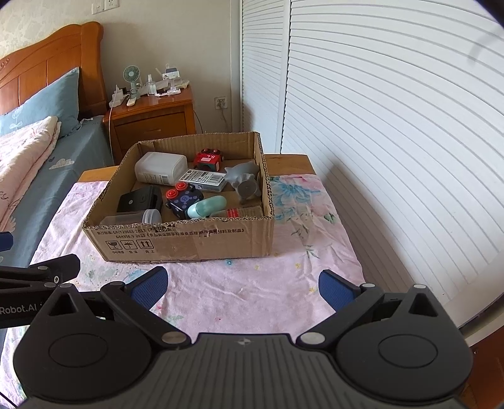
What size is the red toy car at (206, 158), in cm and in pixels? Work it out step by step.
Real size ≈ 5.3 cm
Edge pixels: (194, 157), (221, 161)
Size in pixels = √((221 - 194)² + (161 - 157)²) = 27 px
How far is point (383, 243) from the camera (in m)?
0.422
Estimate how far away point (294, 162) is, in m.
0.494
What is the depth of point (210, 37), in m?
1.130
